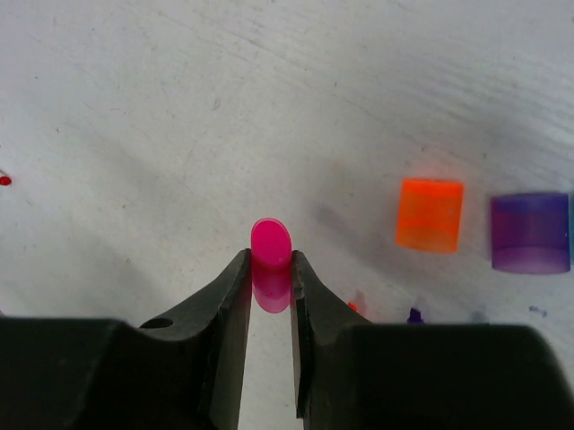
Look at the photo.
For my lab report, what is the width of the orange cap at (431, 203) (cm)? About 2.5 centimetres across.
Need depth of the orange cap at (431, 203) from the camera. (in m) Around 0.152 metres.
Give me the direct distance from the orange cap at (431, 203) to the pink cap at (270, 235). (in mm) That's roughly 73 millimetres.
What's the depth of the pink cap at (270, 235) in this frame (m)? That's 0.135 metres.
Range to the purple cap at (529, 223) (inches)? It's 5.3 inches away.
